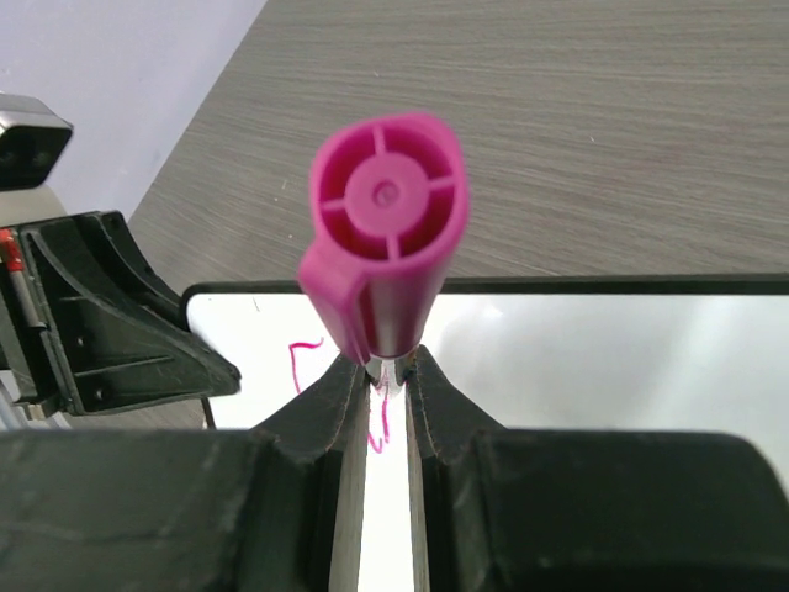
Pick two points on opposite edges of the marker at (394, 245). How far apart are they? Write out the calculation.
True size ≈ 1.8 cm
Opposite edges: (315, 236), (452, 253)
Size in the image = sqrt((452 - 315)^2 + (253 - 236)^2) = 138 px
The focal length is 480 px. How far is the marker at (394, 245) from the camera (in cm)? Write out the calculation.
Depth = focal length * true size / size in the image = 480 * 1.8 / 138 = 6.3 cm
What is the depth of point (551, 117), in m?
0.365
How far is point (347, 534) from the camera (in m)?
0.076
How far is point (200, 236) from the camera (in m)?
0.531
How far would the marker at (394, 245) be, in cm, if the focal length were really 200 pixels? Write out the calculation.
Depth = focal length * true size / size in the image = 200 * 1.8 / 138 = 2.6 cm
